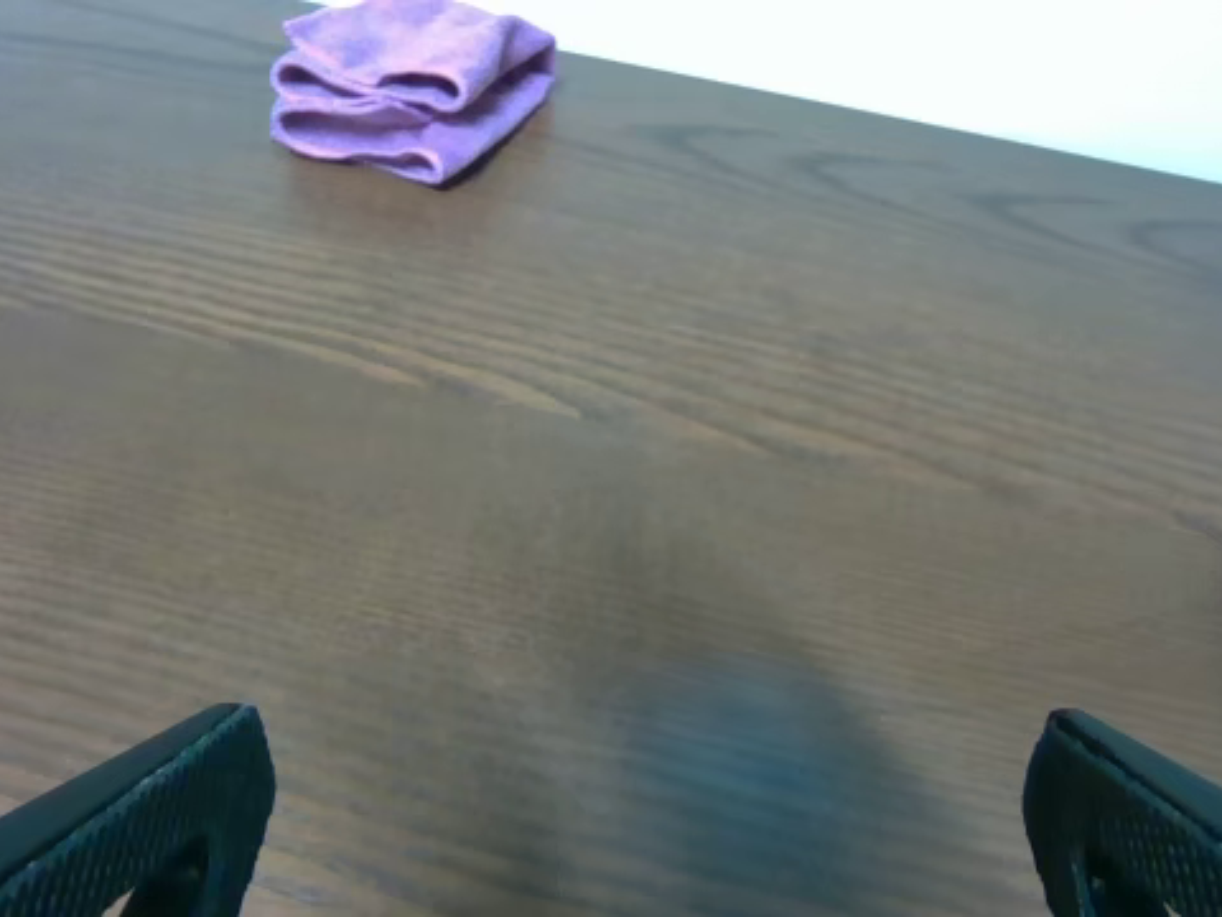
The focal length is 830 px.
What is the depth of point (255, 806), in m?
0.094
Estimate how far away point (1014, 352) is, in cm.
39.4
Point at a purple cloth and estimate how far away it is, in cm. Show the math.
Pixel: (413, 77)
Opposite edges: (283, 56), (528, 113)
Size in pixels = √((528 - 283)² + (113 - 56)²) = 252 px
True size ≈ 12.8 cm
Depth = focal length × true size / size in pixels = 830 × 12.8 / 252 = 42.2 cm
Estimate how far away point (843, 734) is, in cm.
24.6
